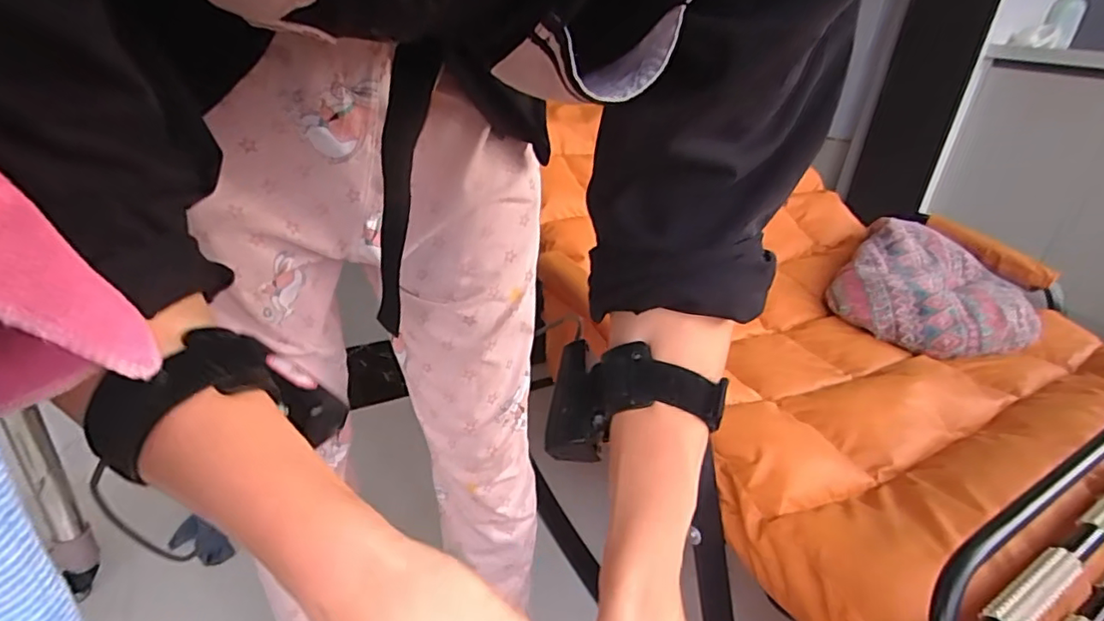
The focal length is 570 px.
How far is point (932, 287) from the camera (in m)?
0.941
